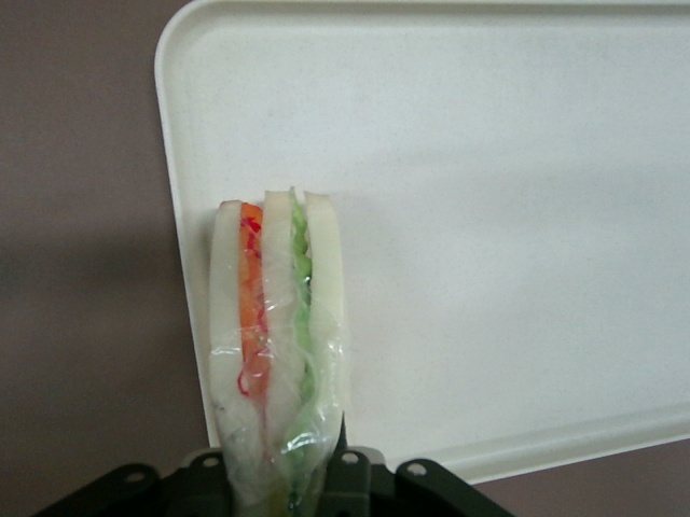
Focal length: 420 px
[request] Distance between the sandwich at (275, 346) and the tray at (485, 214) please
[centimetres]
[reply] About 15.5 centimetres.
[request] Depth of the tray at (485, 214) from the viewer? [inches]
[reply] 9.3 inches or so.
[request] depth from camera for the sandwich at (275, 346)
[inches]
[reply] The sandwich at (275, 346) sits about 5.1 inches away.
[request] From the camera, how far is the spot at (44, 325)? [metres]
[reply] Somewhere near 0.204 metres.
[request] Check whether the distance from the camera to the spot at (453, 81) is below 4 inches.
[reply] no
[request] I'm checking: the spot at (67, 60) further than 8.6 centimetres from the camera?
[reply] yes
